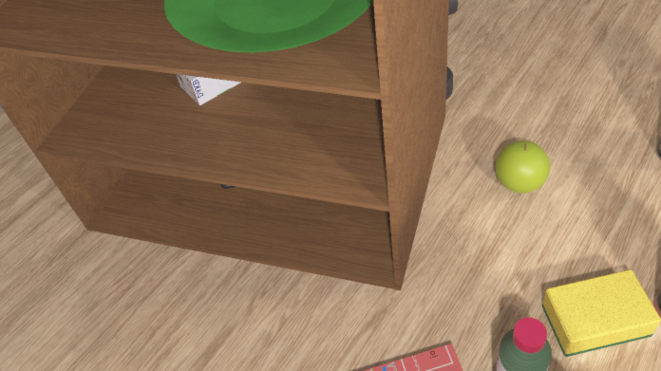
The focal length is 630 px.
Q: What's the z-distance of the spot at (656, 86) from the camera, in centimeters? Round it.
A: 94 centimetres.
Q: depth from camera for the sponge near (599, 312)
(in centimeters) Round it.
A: 68 centimetres.
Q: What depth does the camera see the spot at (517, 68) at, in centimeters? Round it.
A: 100 centimetres.
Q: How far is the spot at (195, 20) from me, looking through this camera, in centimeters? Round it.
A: 60 centimetres.
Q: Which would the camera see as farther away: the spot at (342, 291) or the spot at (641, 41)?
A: The spot at (641, 41).
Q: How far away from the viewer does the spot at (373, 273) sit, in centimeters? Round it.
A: 78 centimetres.
